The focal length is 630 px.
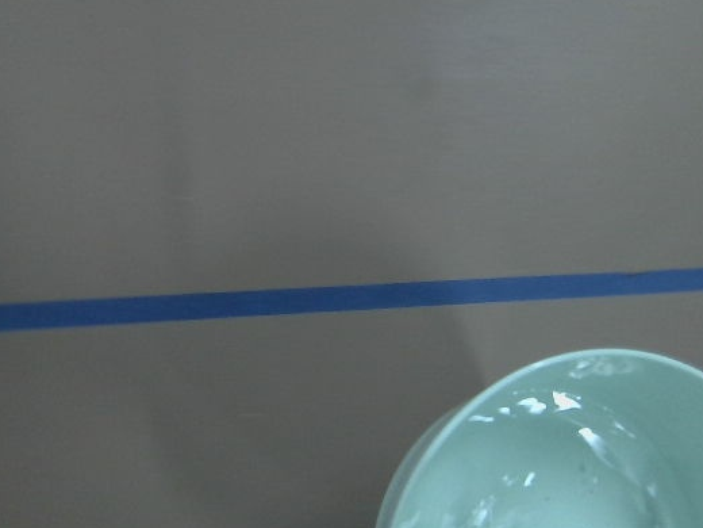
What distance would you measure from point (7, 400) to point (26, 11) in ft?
0.494

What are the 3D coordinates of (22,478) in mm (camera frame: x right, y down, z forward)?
(-120, 78, 225)

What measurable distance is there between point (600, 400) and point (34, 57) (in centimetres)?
24.5

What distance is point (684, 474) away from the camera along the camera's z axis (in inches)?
8.39

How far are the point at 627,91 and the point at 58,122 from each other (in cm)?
24.2

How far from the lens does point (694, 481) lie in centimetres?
21.1

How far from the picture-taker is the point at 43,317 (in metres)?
0.232

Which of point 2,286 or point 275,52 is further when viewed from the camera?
point 275,52

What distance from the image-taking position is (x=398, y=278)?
0.839ft

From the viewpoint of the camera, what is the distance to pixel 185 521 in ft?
0.763

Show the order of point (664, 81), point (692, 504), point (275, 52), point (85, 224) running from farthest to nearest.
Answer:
point (664, 81) → point (275, 52) → point (85, 224) → point (692, 504)

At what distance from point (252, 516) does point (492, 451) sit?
3.67 inches

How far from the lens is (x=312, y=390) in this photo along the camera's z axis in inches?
9.65

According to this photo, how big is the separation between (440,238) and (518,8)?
4.36 inches

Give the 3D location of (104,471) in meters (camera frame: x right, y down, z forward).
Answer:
(-0.091, 0.077, 0.230)

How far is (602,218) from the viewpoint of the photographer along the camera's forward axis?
0.273 meters

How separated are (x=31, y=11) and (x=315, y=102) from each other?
0.118 m

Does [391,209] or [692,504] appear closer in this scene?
[692,504]

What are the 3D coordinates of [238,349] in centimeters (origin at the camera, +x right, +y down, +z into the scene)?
(-4.4, 3.3, 24.2)

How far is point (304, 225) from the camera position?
0.827ft

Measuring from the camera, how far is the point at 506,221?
10.48 inches

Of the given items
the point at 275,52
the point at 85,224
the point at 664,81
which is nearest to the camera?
the point at 85,224

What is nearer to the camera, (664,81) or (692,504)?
(692,504)
